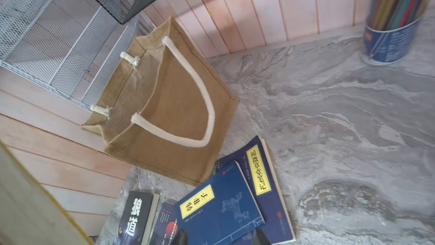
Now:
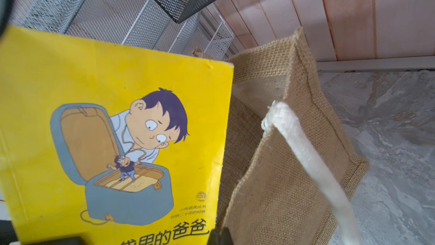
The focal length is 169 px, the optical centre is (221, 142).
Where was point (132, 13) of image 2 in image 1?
[85, 18]
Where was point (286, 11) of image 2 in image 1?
[195, 23]
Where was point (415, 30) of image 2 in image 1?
[253, 33]
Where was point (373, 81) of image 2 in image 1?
[242, 60]
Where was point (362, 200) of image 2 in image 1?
[237, 115]
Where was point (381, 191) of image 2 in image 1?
[244, 108]
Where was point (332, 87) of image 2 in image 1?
[226, 67]
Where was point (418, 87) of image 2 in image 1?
[257, 59]
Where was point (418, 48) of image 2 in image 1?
[259, 43]
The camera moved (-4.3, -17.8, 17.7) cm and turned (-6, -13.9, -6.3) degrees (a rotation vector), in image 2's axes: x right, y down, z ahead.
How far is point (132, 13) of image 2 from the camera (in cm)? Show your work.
In image 1: (85, 18)
Lens distortion: small, but non-square pixels can throw off triangulation
Depth ≈ 36.8 cm
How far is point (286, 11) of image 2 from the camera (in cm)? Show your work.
In image 1: (195, 23)
Lens distortion: small, but non-square pixels can throw off triangulation
Depth ≈ 34.6 cm
